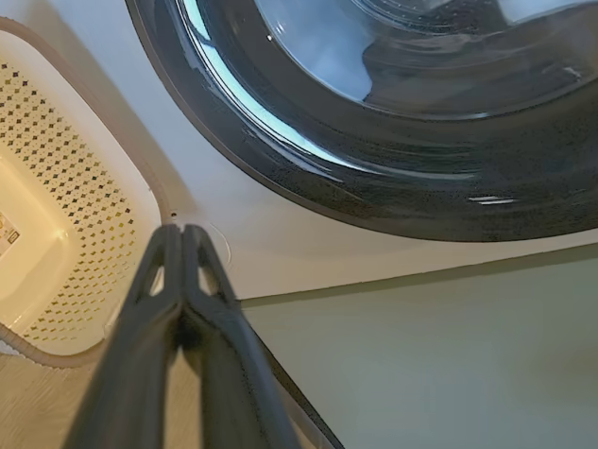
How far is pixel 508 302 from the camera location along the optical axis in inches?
20.51

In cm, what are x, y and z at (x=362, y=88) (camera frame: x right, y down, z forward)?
(5.1, -11.2, 39.7)

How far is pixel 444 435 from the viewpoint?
721mm

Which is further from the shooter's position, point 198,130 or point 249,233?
point 249,233

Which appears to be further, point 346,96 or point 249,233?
point 249,233

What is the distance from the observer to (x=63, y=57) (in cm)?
45.7

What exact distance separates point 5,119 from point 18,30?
11.6cm

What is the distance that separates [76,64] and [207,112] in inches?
7.04

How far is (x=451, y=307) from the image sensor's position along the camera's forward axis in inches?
21.55

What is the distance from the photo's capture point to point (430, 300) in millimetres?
548

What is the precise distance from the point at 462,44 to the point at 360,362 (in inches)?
16.78

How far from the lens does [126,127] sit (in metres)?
0.501

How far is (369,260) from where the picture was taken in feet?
1.743

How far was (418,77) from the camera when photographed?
15.23 inches

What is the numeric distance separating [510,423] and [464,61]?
472mm

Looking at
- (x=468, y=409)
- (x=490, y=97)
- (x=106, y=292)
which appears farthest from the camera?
(x=468, y=409)

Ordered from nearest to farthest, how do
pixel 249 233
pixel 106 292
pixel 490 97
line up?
1. pixel 490 97
2. pixel 106 292
3. pixel 249 233

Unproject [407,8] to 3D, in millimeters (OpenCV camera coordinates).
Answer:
(82, -164, 366)

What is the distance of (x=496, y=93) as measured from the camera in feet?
1.235

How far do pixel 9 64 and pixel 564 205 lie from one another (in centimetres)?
48.8

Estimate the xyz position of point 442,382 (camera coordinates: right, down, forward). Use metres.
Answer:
(0.165, 0.187, 0.639)

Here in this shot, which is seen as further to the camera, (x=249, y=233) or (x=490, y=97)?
(x=249, y=233)

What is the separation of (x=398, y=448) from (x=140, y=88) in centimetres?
64.8
